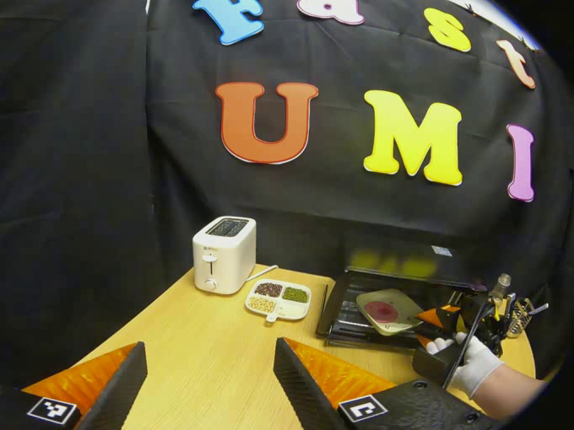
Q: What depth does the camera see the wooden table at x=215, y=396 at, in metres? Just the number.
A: 0.325
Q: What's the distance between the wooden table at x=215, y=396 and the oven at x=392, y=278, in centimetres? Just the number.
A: 36.8
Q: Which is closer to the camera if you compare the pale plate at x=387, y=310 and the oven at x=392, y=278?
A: oven
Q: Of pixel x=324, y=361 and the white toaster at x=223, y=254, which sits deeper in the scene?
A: white toaster at x=223, y=254
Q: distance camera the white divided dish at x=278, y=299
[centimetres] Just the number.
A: 60.9
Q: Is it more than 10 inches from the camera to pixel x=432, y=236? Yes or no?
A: Yes
